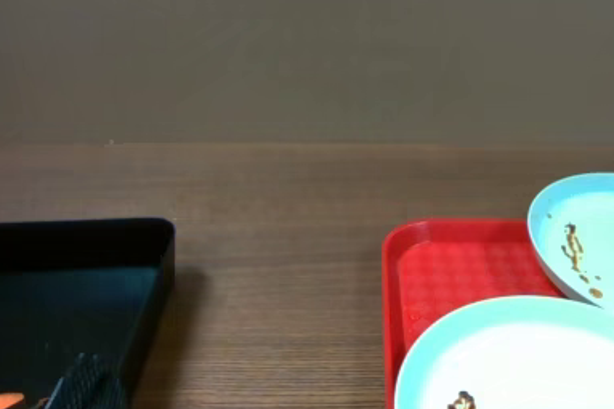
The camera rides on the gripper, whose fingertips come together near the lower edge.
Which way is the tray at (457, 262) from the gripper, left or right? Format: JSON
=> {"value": "right"}
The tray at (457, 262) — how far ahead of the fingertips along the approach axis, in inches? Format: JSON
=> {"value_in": 11.0}
